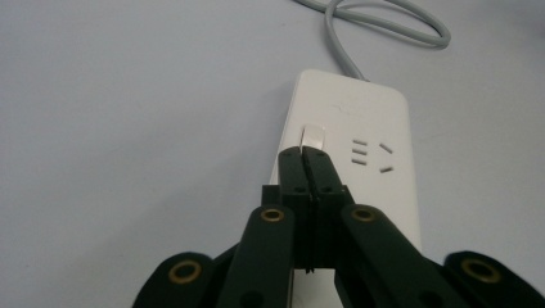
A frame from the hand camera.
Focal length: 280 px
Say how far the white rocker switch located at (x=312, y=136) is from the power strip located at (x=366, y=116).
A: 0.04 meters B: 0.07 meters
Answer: A
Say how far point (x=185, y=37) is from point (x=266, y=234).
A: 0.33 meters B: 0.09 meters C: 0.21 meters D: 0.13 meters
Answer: C
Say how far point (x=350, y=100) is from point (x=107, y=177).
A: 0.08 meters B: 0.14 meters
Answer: B
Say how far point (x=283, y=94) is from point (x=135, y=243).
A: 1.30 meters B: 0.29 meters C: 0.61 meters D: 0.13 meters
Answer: D
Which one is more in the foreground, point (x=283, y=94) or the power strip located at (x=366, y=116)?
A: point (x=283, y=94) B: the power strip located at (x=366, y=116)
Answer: B
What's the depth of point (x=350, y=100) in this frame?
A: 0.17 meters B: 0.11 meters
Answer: A
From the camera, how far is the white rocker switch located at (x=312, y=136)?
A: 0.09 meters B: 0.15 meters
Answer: B
